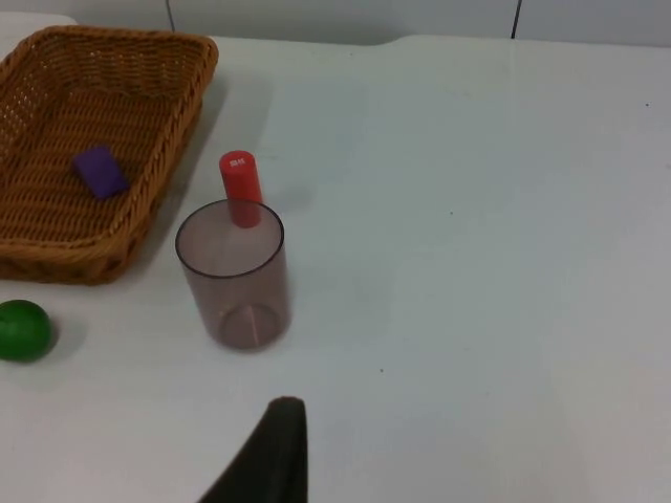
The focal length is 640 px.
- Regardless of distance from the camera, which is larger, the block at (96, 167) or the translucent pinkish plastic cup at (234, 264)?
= translucent pinkish plastic cup
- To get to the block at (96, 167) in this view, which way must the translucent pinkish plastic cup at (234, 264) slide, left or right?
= left
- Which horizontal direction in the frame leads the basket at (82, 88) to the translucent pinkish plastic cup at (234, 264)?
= right
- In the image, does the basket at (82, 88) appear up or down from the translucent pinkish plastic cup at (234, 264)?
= up
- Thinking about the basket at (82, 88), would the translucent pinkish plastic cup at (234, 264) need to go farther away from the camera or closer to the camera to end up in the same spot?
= farther
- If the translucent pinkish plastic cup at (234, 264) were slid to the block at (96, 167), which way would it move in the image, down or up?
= up
